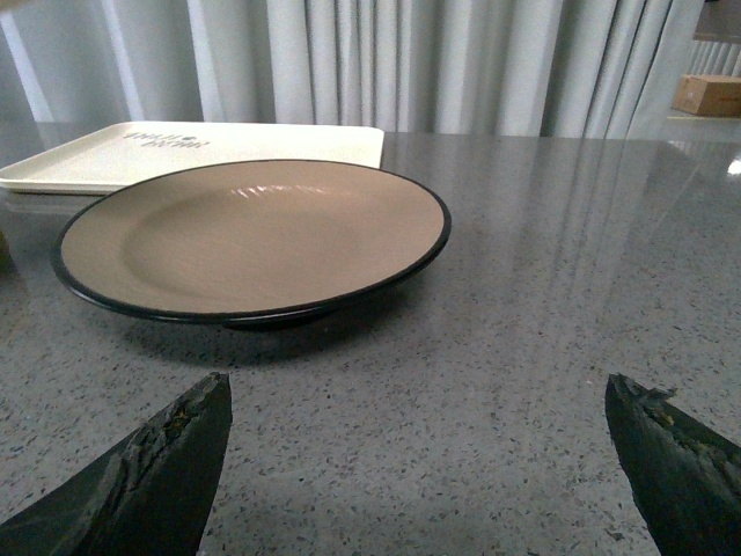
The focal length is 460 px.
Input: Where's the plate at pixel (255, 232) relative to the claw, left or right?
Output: left
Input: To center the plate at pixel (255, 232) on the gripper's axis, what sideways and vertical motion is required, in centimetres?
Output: left 9.0 cm / down 6.1 cm
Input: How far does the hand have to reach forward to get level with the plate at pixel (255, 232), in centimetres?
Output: about 22.1 cm
